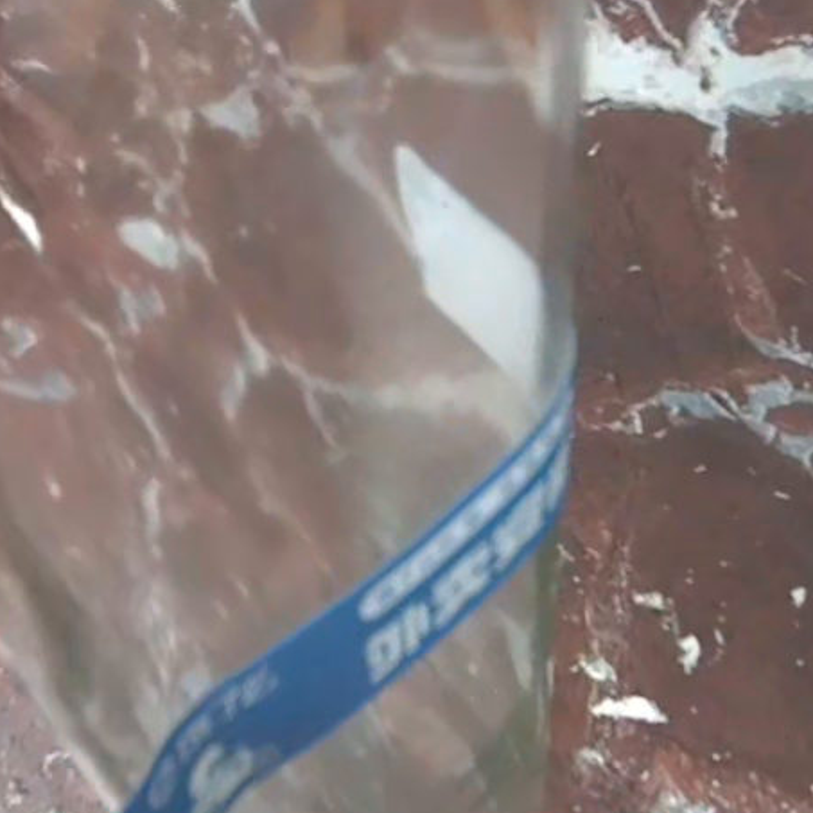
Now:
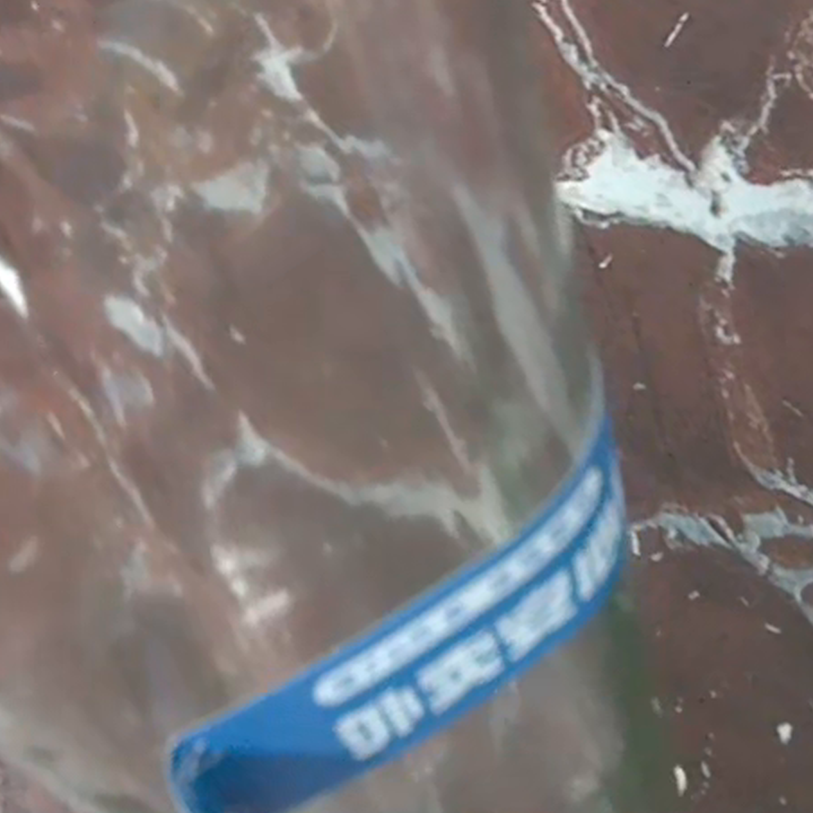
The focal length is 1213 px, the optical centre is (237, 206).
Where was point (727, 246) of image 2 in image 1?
[719, 121]
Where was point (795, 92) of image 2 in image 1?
out of view
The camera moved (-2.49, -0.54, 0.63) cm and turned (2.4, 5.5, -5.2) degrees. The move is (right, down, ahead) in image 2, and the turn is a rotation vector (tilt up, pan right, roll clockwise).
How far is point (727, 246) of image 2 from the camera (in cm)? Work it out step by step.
In image 1: (719, 121)
Lens distortion: small
Corrected for the turn = (719, 121) rotated by (-2.4, -5.5, 5.2) degrees = (592, 211)
Parallax in x = 592 - 727 = -135 px
Pixels from centre = 592 - 237 = 355 px
Depth = (focal length × move right - pixels from centre × move ahead) / parallax = (1213 × (-2.49) - 355 × 0.63) / (-135) = (-3020.37 - 223.65) / (-135) = -3244.02 / (-135) = 24.0 cm
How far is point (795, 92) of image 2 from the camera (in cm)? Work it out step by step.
In image 1: out of view, so can't triangulate
Depth ≈ 24.8 cm
